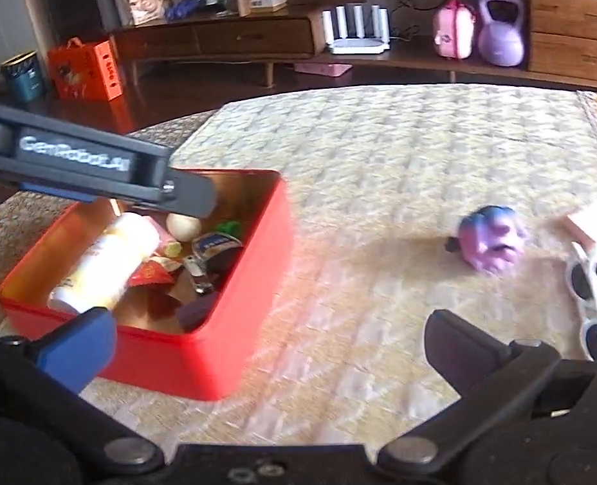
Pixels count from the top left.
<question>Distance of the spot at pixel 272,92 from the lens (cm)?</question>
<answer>Approx. 198.7 centimeters</answer>
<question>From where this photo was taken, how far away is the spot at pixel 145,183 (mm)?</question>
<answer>Approx. 155 millimeters</answer>
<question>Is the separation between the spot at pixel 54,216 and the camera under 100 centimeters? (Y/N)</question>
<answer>Y</answer>
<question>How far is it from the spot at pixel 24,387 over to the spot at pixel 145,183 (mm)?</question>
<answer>Approx. 97 millimeters</answer>
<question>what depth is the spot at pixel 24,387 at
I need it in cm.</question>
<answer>Approx. 6.9 centimeters</answer>
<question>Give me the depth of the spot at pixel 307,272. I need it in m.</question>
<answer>Approx. 0.382 meters</answer>
